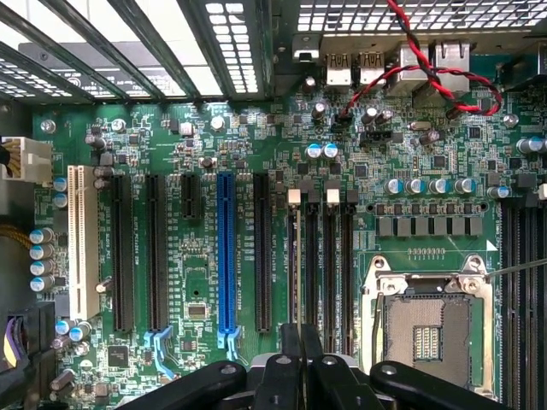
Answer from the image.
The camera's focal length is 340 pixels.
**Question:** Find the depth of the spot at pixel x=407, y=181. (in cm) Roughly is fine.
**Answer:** 19

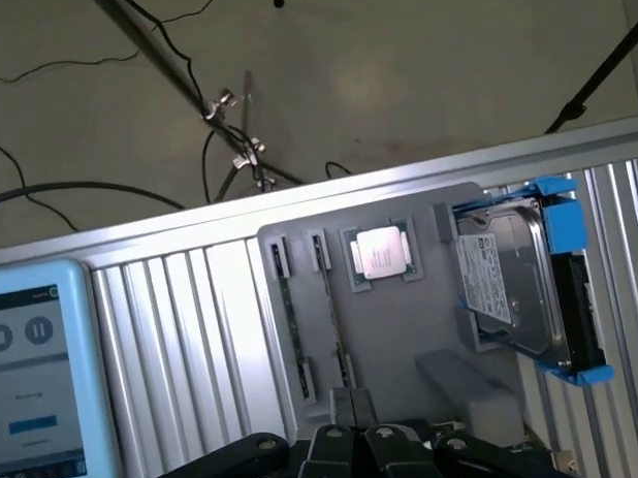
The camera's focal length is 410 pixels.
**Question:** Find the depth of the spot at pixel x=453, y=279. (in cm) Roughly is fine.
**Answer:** 37

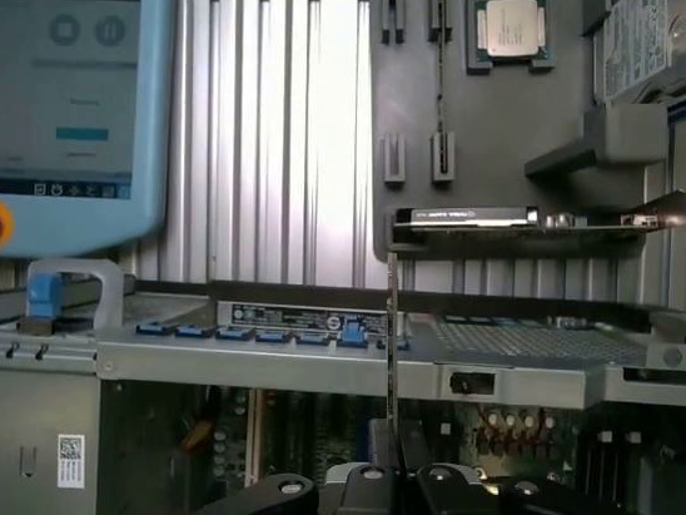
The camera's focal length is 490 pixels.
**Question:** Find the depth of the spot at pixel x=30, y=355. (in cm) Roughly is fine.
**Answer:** 23

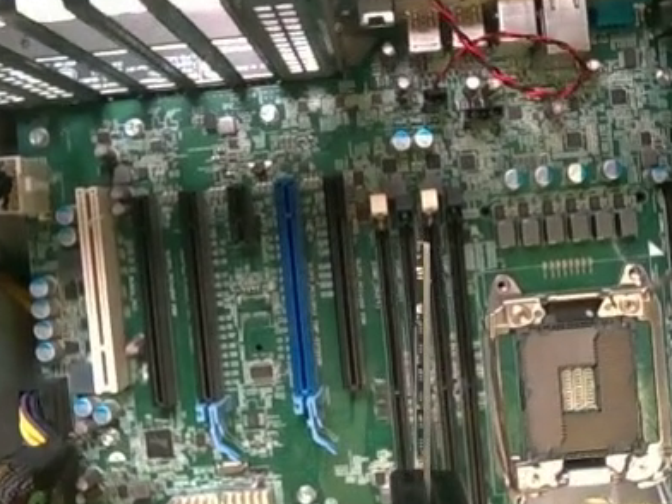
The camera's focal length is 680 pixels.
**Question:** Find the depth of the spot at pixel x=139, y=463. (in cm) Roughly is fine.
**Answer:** 30

